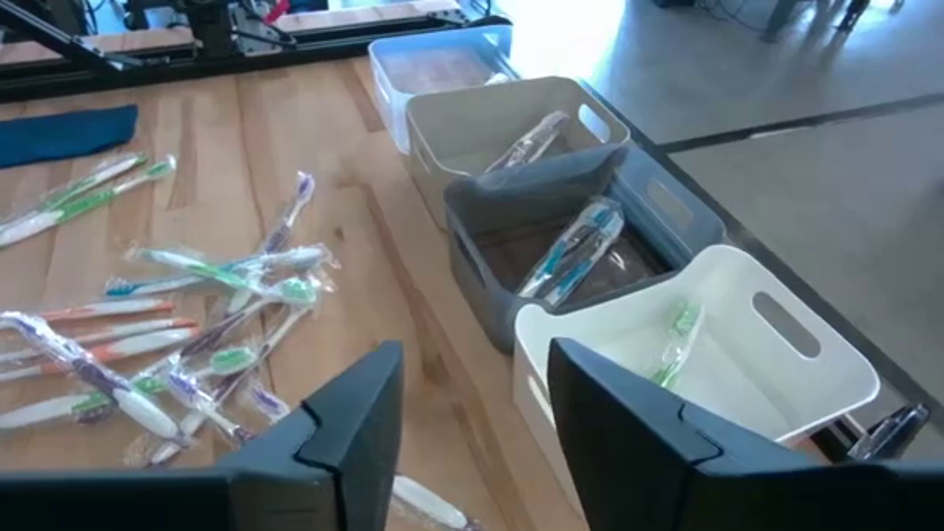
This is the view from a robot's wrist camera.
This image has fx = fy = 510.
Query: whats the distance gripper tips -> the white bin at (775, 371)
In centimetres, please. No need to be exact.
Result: 36 cm.
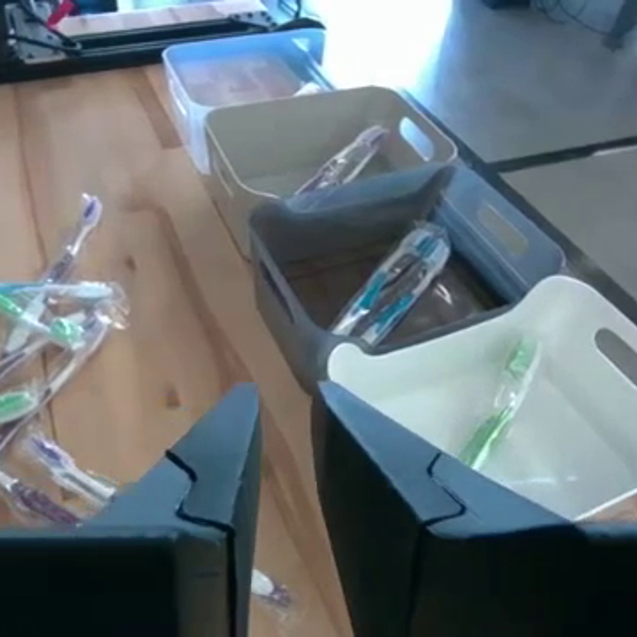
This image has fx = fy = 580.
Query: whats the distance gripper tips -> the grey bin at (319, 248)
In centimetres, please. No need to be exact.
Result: 38 cm.
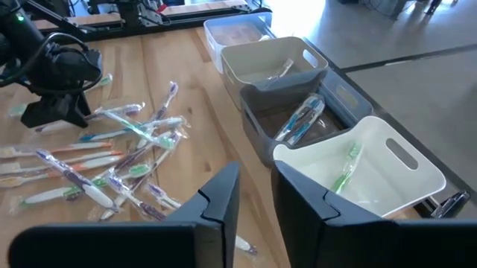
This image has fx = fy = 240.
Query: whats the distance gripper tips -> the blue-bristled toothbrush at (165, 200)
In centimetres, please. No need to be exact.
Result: 29 cm.
